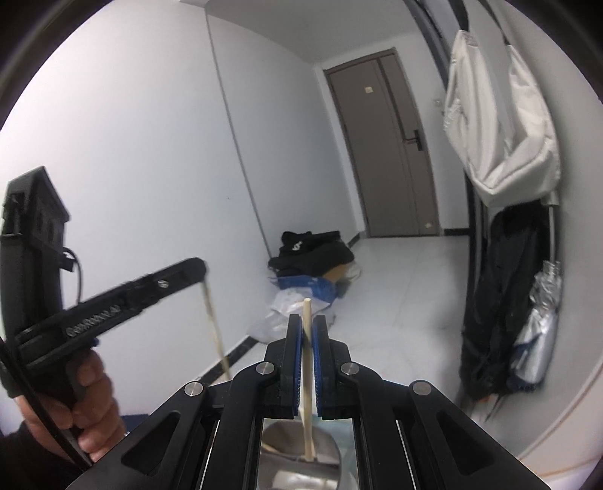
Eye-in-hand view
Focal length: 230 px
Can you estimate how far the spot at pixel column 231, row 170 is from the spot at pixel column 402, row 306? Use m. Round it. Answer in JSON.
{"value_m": 1.3}

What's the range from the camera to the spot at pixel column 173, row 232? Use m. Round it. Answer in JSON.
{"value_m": 0.9}

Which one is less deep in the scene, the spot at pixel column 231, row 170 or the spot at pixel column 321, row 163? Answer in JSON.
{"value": "spot at pixel column 231, row 170"}

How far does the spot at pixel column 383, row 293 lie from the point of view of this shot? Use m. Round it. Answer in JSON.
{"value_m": 1.5}

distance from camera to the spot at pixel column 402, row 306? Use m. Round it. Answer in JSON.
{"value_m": 1.3}

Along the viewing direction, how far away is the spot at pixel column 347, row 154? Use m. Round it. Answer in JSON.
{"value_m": 2.3}

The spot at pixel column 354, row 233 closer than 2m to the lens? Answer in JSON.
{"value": false}

